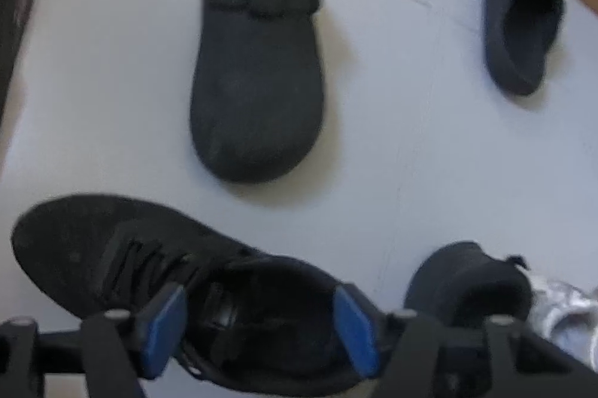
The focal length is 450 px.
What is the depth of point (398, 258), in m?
0.45
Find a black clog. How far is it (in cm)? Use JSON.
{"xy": [257, 55], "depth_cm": 36.6}
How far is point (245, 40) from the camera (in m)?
0.36
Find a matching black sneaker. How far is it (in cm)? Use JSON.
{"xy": [467, 282], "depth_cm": 34.0}
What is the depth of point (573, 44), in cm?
56.3
